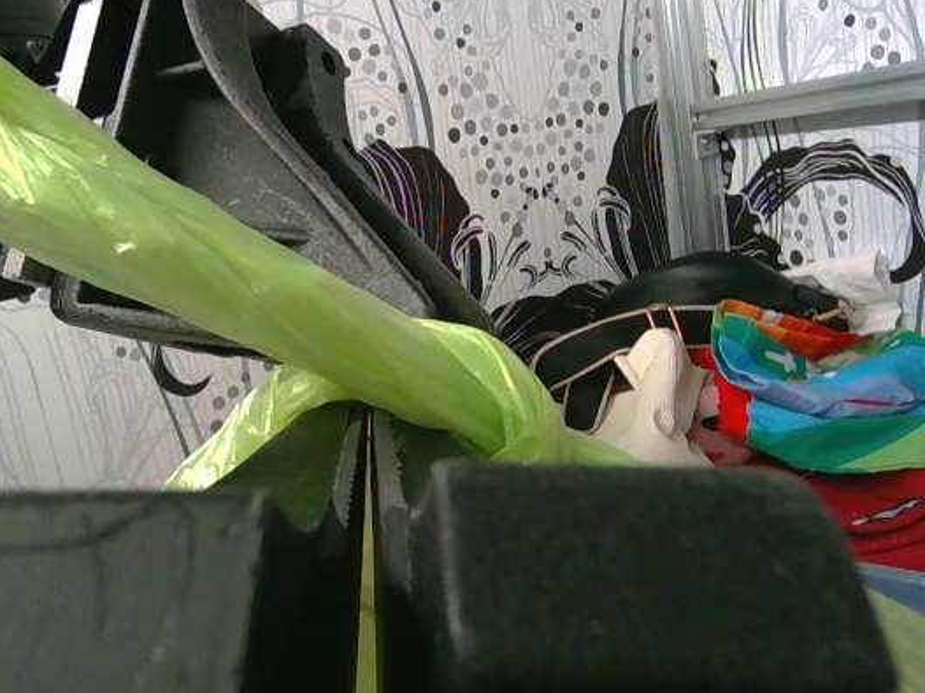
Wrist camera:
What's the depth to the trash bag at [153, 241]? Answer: 0.098 meters
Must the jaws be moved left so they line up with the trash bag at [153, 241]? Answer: Yes
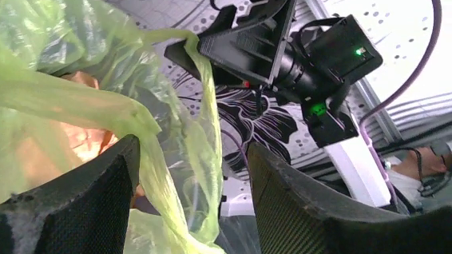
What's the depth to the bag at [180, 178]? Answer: 0.322 meters
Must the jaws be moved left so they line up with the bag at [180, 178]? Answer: Yes
